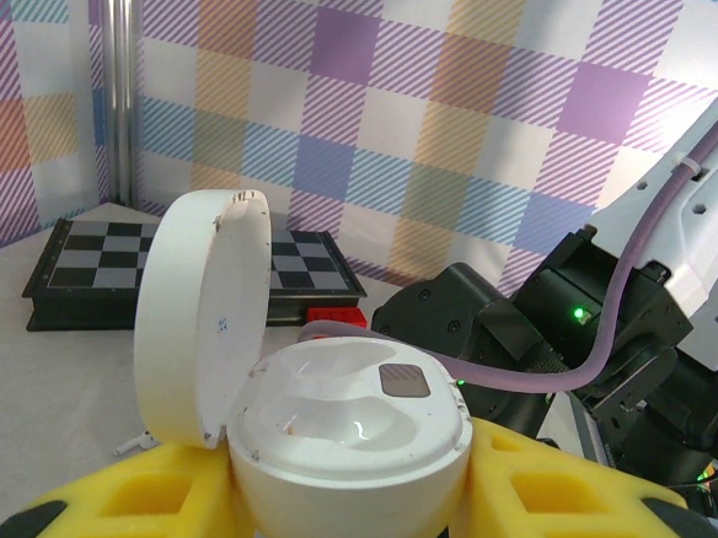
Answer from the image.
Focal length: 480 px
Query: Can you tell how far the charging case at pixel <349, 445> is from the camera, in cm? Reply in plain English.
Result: Relative to the camera, the charging case at pixel <349, 445> sits at a depth of 6.6 centimeters.
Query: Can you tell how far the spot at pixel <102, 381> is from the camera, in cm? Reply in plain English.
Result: Relative to the camera, the spot at pixel <102, 381> sits at a depth of 43.0 centimeters.
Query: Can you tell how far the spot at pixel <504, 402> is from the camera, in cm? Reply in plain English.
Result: Relative to the camera, the spot at pixel <504, 402> sits at a depth of 23.8 centimeters.
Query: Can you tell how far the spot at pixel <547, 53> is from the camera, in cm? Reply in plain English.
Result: Relative to the camera, the spot at pixel <547, 53> sits at a depth of 62.0 centimeters.
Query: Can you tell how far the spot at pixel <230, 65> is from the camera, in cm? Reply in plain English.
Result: Relative to the camera, the spot at pixel <230, 65> sits at a depth of 70.9 centimeters.
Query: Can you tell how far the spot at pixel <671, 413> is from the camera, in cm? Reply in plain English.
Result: Relative to the camera, the spot at pixel <671, 413> sits at a depth of 40.6 centimeters.
